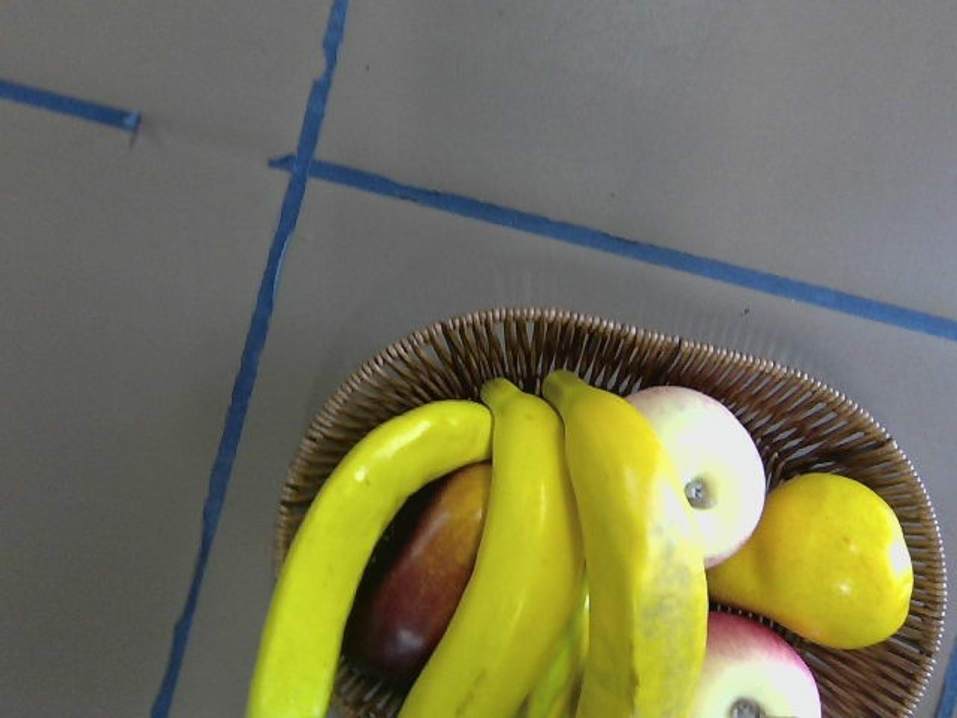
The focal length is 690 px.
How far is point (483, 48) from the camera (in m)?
0.357
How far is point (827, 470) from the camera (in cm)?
34.0
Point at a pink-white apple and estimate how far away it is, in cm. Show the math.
Position in the image: (709, 445)
Edge pixels: (674, 387), (746, 538)
Span in pixels = sqrt((746 - 674)^2 + (538 - 387)^2) = 167 px
Physical span: about 7.0 cm
Depth = focal length * physical span / span in pixels = 690 * 7.0 / 167 = 28.9 cm
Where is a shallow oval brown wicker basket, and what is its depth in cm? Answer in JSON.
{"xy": [805, 427], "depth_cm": 33.2}
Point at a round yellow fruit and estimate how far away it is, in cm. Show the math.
Position in the image: (823, 567)
Edge pixels: (791, 630), (855, 480)
Span in pixels = sqrt((855 - 791)^2 + (630 - 480)^2) = 163 px
Physical span: about 7.2 cm
Depth = focal length * physical span / span in pixels = 690 * 7.2 / 163 = 30.5 cm
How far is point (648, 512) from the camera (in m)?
0.248
